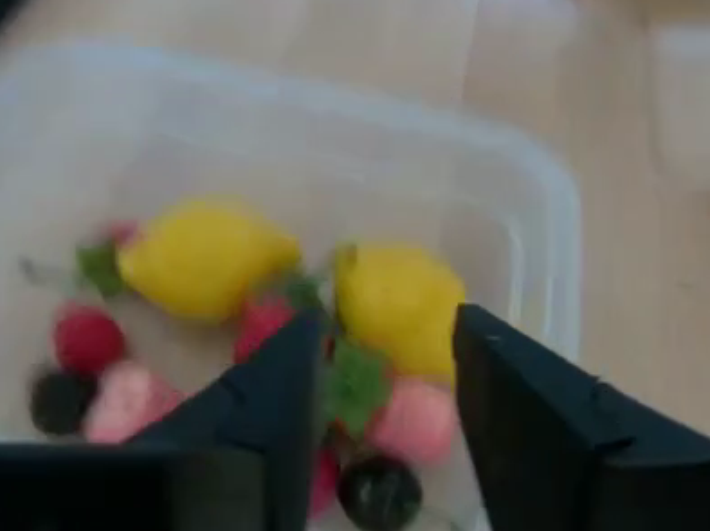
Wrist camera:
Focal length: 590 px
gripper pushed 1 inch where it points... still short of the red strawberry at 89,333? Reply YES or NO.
YES

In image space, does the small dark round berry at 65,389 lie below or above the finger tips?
Below

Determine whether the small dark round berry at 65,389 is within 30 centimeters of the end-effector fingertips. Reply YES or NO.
YES

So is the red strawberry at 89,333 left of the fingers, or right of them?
Left

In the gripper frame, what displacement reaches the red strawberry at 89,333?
Left by 9.7 centimeters, then down by 4.6 centimeters, then forward by 8.0 centimeters

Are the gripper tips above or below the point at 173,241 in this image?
Below

